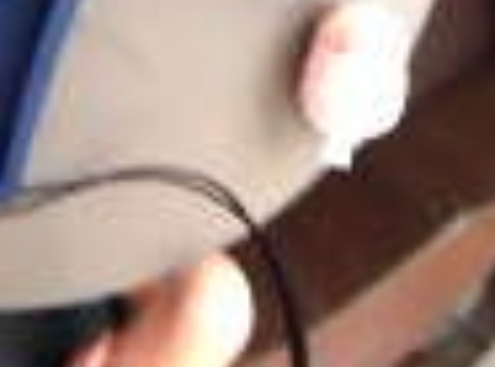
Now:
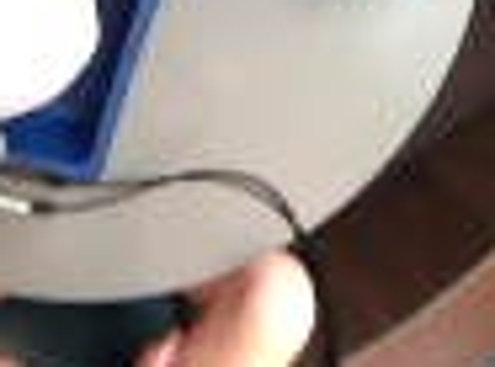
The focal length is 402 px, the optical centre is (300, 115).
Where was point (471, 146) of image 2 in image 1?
[410, 134]
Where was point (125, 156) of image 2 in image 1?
[46, 160]
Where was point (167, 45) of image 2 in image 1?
[95, 37]
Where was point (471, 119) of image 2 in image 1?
[411, 106]
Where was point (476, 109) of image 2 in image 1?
[417, 96]
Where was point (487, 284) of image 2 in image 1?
[422, 274]
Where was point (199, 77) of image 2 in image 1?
[130, 73]
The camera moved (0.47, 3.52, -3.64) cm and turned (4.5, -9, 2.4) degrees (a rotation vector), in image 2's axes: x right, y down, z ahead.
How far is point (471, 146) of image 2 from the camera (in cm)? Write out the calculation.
Same point in image 1: (410, 134)
Lens distortion: too large to triangulate
Depth by eye ≈ 112.5 cm
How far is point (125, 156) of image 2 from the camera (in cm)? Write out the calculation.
Same point in image 1: (46, 160)
Lens distortion: too large to triangulate
Depth by eye ≈ 40.8 cm
